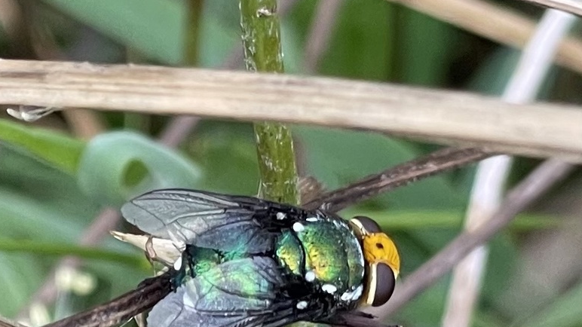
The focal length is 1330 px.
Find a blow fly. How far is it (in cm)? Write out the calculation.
Pixel: (261, 269)
Opposite edges: (124, 236), (393, 285)
Apparent span = sqrt((393 - 124)^2 + (285 - 236)^2) = 273 px
Actual span ≈ 1.1 cm
Distance = focal length * actual span / apparent span = 1330 * 1.1 / 273 = 5.4 cm
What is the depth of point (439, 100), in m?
0.038
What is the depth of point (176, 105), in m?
0.039
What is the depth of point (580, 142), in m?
0.037
